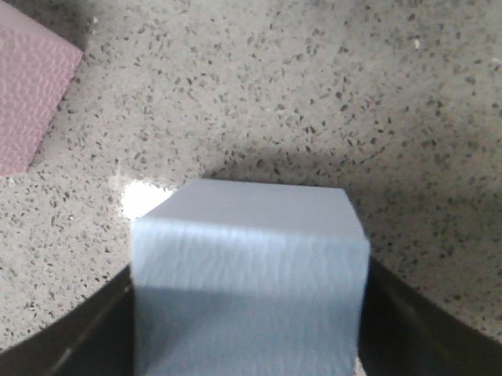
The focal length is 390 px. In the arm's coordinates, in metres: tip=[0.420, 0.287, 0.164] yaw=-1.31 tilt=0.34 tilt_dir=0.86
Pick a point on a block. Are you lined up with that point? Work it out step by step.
Block: at (247, 267)
Where the gripper would land: (258, 284)
Offset right in the picture ≈ 0.001 m
Offset up in the picture ≈ 0.012 m
Picture right, in the arm's axes = (cos(yaw), sin(yaw)) = (cos(-1.31), sin(-1.31)) = (0.258, -0.966)
Picture up, in the arm's axes = (-sin(yaw), cos(yaw)) = (0.966, 0.258)
Move = offset right * picture right + offset up * picture up = 0.001 * (0.258, -0.966) + 0.012 * (0.966, 0.258) = (0.012, 0.002) m
New position = tip + move = (0.420, 0.287) + (0.012, 0.002) = (0.432, 0.289) m
Length of the move = sqrt(0.012^2 + 0.002^2) = 0.012 m
Lined up (within 0.02 m)? 0.012 < 0.02, so yes
